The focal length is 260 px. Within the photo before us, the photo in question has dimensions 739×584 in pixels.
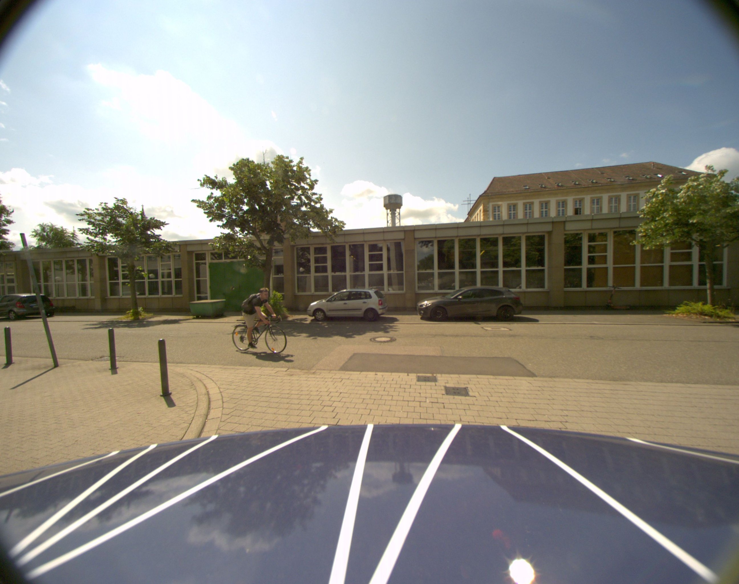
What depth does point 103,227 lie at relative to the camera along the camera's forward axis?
46.2 feet

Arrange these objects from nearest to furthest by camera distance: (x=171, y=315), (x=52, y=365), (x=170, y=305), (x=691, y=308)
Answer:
(x=52, y=365)
(x=691, y=308)
(x=171, y=315)
(x=170, y=305)

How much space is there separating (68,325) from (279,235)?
40.9 ft

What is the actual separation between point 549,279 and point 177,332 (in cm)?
1795

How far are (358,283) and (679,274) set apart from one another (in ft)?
54.4

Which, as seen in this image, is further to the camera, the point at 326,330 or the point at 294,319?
the point at 294,319

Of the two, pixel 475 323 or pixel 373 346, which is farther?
pixel 475 323

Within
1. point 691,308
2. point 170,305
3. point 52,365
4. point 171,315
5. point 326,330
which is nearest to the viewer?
point 52,365

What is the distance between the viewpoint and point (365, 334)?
1006 cm

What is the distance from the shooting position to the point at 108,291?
19.7 meters

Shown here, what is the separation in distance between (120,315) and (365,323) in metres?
18.2

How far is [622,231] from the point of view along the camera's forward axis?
1284cm

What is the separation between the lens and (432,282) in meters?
15.2

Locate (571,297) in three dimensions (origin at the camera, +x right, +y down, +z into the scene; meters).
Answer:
(10.61, 0.14, 13.70)

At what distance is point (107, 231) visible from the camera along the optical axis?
14464 mm

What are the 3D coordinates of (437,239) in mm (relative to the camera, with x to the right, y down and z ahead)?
(3723, -3105, 14476)

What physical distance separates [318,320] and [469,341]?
6.81m

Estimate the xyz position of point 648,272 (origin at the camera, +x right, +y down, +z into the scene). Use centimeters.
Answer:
(1403, -115, 1313)

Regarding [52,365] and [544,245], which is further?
[544,245]

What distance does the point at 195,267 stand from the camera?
1827cm

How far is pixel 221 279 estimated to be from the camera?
58.5 feet

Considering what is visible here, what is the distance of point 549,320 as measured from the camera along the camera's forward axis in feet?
40.3

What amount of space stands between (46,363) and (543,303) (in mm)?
19074
